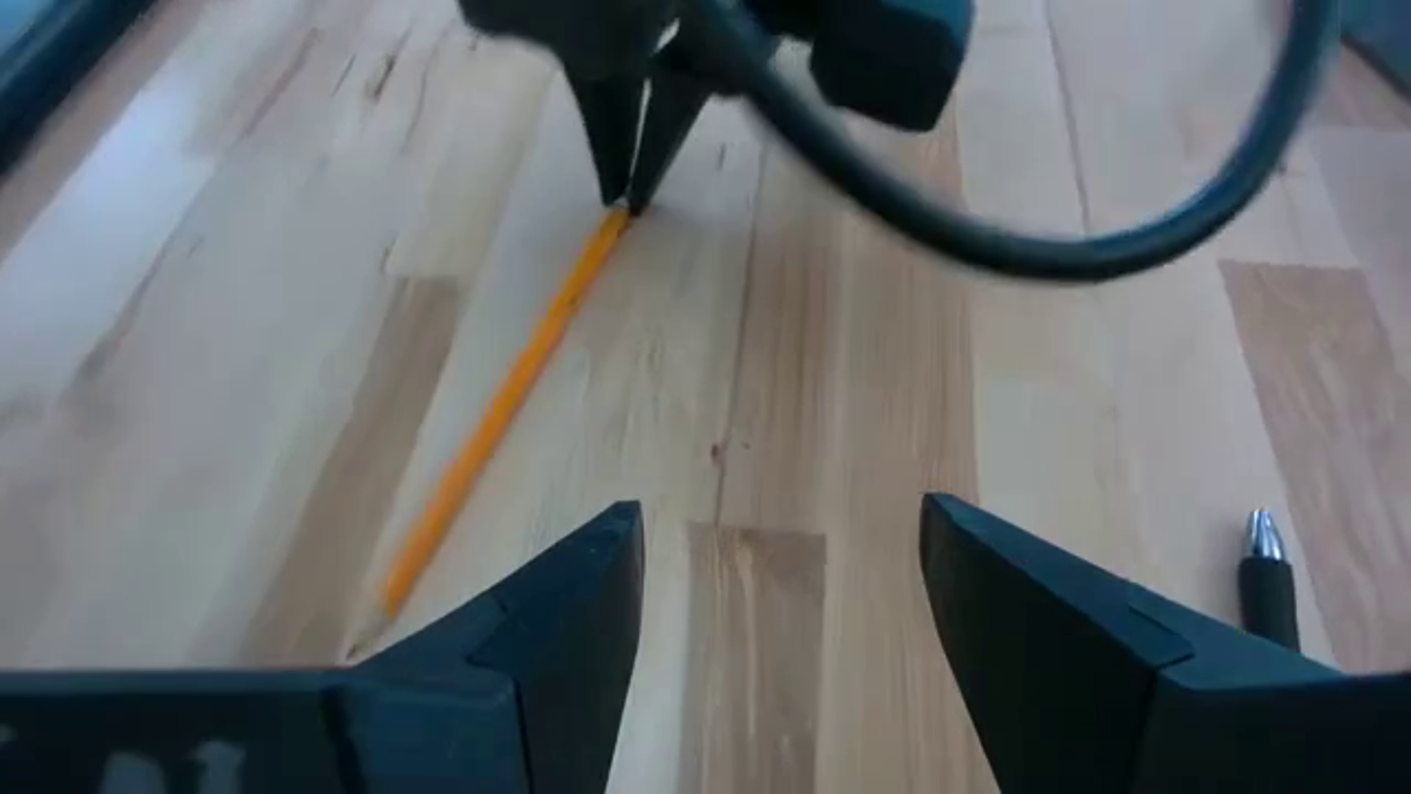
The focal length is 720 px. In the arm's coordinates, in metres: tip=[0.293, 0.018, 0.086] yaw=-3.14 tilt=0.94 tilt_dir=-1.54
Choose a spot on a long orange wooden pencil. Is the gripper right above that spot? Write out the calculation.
Long orange wooden pencil: pixel (464, 473)
Where the gripper would land: (766, 675)
Offset right in the picture ≈ -0.091 m
Offset up in the picture ≈ 0.060 m
Picture right, in the arm's axes = (cos(yaw), sin(yaw)) = (cos(-3.14), sin(-3.14)) = (-1.000, -0.002)
Picture up, in the arm's axes = (-sin(yaw), cos(yaw)) = (0.002, -1.000)
Move = offset right · picture right + offset up · picture up = -0.091 · (-1.000, -0.002) + 0.060 · (0.002, -1.000) = (0.091, -0.060) m
New position = tip + move = (0.293, 0.018) + (0.091, -0.060) = (0.384, -0.042) m
Distance to move = √(0.091² + (-0.060)²) = 0.109 m
Lined up (within 0.02 m)? 0.109 ≥ 0.02, so no
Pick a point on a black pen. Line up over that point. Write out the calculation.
Black pen: pixel (1266, 572)
Where the gripper would land: (766, 675)
Offset right in the picture ≈ 0.132 m
Offset up in the picture ≈ 0.023 m
Picture right, in the arm's axes = (cos(yaw), sin(yaw)) = (cos(-3.14), sin(-3.14)) = (-1.000, -0.002)
Picture up, in the arm's axes = (-sin(yaw), cos(yaw)) = (0.002, -1.000)
Move = offset right · picture right + offset up · picture up = 0.132 · (-1.000, -0.002) + 0.023 · (0.002, -1.000) = (-0.132, -0.023) m
New position = tip + move = (0.293, 0.018) + (-0.132, -0.023) = (0.161, -0.005) m
Distance to move = √((-0.132)² + (-0.023)²) = 0.134 m
Lined up before the move (within 0.02 m)? 0.134 ≥ 0.02, so no
